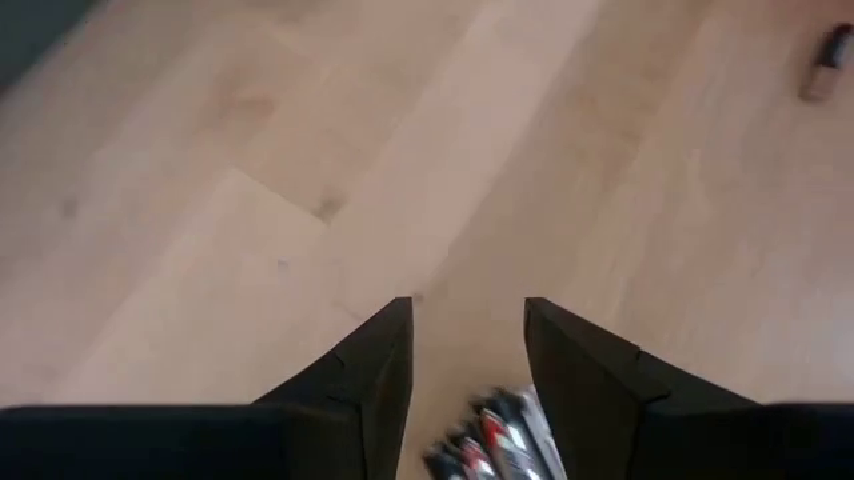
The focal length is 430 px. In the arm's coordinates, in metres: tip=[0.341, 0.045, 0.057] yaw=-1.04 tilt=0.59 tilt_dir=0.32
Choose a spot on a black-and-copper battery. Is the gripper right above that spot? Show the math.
Black-and-copper battery: pixel (822, 75)
Spot straight below the gripper: (436, 328)
Gap right in the picture: about 0.193 m
Gap up in the picture: about 0.123 m
Picture right, in the arm's axes = (cos(yaw), sin(yaw)) = (cos(-1.04), sin(-1.04)) = (0.506, -0.862)
Picture up, in the arm's axes = (-sin(yaw), cos(yaw)) = (0.862, 0.506)
Move = gap right * picture right + gap up * picture up = 0.193 * (0.506, -0.862) + 0.123 * (0.862, 0.506) = (0.204, -0.104) m
New position = tip + move = (0.341, 0.045) + (0.204, -0.104) = (0.545, -0.059) m
Distance to move = sqrt(0.204^2 + (-0.104)^2) = 0.229 m
Lined up (within 0.02 m)? 0.229 >= 0.02, so no
